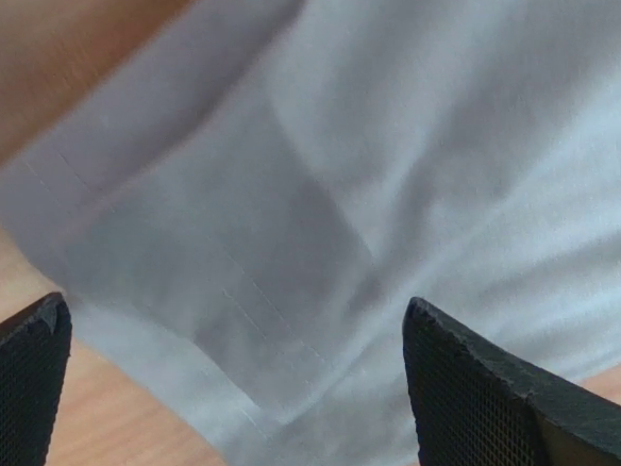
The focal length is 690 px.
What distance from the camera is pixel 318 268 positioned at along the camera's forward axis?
166 mm

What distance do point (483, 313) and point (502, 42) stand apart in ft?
0.276

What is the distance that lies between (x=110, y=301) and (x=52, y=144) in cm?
4.2

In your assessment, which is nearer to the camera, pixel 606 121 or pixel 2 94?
pixel 2 94

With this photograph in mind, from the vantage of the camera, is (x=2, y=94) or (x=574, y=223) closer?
(x=2, y=94)

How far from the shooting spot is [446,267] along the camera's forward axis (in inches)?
7.51

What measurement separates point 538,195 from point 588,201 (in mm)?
15

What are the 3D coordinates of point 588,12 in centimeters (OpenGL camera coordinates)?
(5.7, 4.5, -14.7)

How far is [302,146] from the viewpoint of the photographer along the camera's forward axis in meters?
0.153

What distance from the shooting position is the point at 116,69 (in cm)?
14.3

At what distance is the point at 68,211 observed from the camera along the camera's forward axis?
157 mm

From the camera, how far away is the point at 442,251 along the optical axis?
170mm

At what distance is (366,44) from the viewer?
0.143 m

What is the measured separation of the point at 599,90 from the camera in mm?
158

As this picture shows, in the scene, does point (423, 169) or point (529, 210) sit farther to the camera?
point (529, 210)

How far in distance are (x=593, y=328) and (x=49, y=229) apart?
15.7 cm

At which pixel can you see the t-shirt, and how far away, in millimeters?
(506, 106), 154 millimeters

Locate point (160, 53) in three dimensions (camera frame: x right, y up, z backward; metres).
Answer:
(-0.032, 0.038, -0.142)
